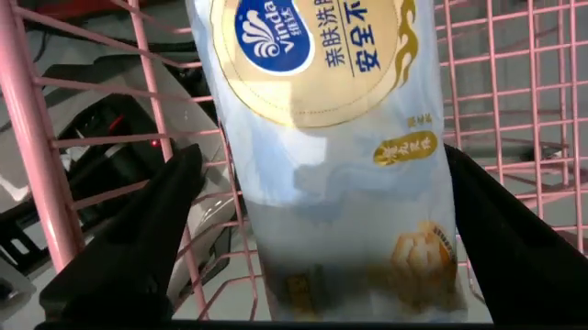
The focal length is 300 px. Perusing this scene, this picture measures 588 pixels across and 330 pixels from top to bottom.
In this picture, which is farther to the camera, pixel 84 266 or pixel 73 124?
pixel 73 124

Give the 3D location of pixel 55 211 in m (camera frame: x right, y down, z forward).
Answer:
(-0.080, 0.016, 0.105)

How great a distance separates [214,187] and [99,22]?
58.0 cm

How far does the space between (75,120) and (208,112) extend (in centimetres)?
29.8

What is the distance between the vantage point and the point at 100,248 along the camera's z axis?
0.271 feet

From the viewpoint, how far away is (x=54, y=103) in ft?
2.120

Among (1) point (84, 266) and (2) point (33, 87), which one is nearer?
(1) point (84, 266)

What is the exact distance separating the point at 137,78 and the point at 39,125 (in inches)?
22.43

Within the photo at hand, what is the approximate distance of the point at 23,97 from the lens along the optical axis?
0.100 meters

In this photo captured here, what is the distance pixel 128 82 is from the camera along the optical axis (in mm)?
606

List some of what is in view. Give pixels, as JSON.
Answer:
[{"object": "pack", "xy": [340, 137]}]

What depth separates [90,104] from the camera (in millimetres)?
630

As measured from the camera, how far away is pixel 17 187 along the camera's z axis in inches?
27.41

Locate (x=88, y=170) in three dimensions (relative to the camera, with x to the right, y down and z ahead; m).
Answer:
(-0.450, 0.008, 0.682)

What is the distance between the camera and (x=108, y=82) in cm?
60.6

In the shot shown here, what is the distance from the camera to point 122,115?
65.3 cm

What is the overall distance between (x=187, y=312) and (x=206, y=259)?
298mm
